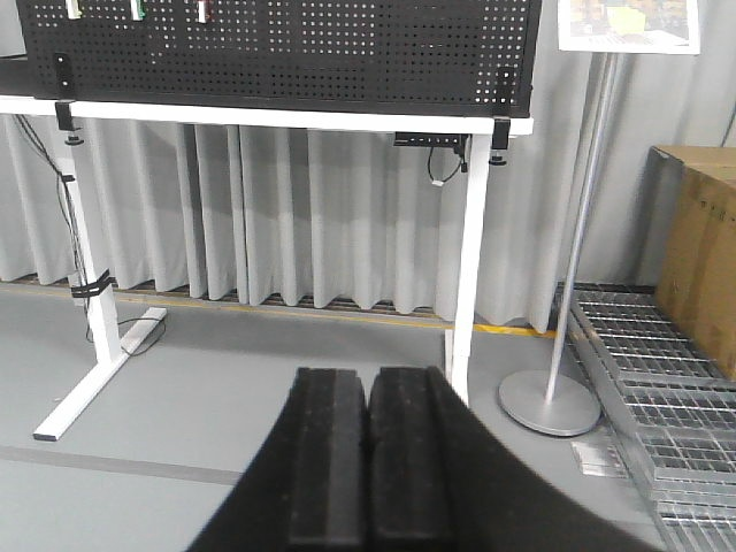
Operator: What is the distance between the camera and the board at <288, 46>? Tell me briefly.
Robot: From the viewpoint of this photo, the board at <288, 46> is 1.09 meters away.
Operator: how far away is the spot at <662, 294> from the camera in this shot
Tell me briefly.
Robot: The spot at <662, 294> is at a depth of 1.71 meters.
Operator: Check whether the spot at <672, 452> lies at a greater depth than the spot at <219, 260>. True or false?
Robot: False
